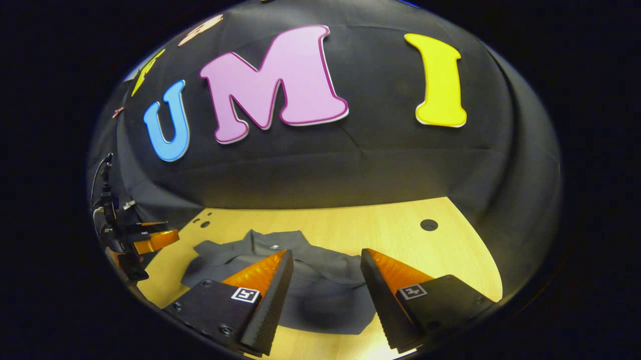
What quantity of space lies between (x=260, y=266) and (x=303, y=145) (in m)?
0.328

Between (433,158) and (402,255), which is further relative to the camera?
(433,158)

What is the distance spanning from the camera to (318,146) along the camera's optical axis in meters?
0.379

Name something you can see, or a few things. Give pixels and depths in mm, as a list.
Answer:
- garment (321, 300): 227 mm

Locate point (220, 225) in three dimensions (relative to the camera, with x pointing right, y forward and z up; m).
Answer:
(-0.414, 0.547, -0.190)

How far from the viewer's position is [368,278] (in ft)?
0.347

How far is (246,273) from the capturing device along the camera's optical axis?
0.306ft

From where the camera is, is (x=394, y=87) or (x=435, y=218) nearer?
(x=394, y=87)

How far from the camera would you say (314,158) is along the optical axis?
40.5cm

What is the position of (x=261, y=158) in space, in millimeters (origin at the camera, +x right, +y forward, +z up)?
(-164, 414, 81)

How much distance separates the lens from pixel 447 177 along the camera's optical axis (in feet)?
1.322

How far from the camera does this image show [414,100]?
0.882ft

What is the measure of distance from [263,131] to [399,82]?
0.343 metres

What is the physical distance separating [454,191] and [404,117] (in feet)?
1.271

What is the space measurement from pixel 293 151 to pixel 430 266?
0.461m

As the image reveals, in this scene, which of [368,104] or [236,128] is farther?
[236,128]

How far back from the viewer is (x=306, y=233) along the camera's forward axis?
18.02 inches

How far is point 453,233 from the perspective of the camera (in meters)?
0.315
